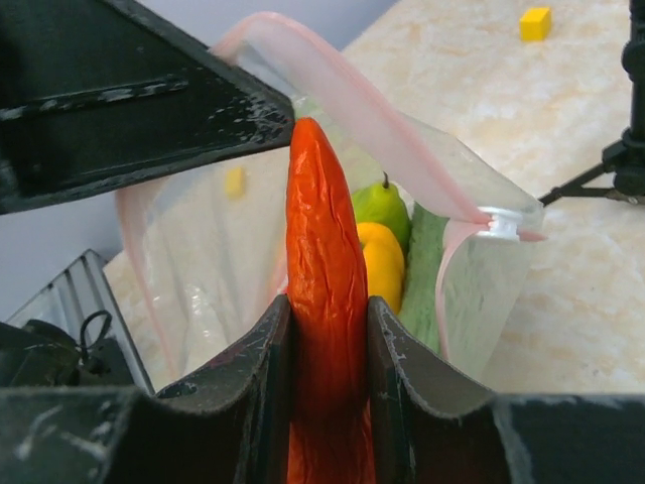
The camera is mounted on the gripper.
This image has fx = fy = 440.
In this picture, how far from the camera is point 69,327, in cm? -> 56.8 centimetres
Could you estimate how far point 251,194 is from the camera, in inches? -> 21.9 inches
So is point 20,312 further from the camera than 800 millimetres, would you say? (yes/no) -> no
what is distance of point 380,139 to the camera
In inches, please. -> 5.6 inches
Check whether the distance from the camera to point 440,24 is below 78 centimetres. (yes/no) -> yes
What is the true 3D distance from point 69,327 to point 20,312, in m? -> 0.138 metres
